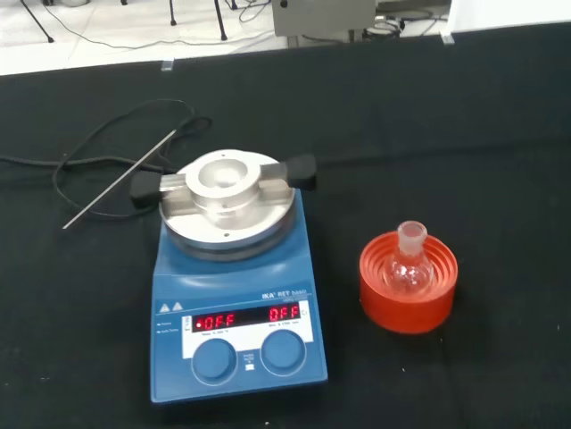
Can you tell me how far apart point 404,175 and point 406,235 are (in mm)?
219

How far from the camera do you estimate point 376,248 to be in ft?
1.837

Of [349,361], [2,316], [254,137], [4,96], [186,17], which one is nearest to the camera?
[349,361]

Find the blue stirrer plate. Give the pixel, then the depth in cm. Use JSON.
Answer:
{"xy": [235, 303], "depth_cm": 52.0}

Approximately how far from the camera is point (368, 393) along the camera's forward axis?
1.632 ft

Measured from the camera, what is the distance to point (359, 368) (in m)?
0.516

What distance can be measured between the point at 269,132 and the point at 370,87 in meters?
0.191

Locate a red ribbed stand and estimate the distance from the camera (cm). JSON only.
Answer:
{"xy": [408, 313], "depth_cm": 51.9}

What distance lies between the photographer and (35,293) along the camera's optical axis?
24.21 inches

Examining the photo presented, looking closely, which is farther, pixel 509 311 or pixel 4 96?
pixel 4 96

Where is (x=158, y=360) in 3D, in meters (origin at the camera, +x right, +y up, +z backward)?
(-0.117, -0.132, -0.497)

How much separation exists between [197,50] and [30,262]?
195.8 centimetres

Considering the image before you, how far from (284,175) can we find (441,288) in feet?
0.624

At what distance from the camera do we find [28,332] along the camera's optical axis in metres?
0.578

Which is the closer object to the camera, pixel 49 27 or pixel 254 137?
pixel 254 137

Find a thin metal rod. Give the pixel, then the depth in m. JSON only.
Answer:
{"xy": [136, 164], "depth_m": 0.768}

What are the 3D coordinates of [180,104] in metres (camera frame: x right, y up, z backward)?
(-0.173, 0.179, -0.881)

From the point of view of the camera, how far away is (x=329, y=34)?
2.253m

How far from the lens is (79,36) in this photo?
8.617ft

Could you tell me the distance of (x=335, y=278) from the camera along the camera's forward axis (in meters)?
0.595
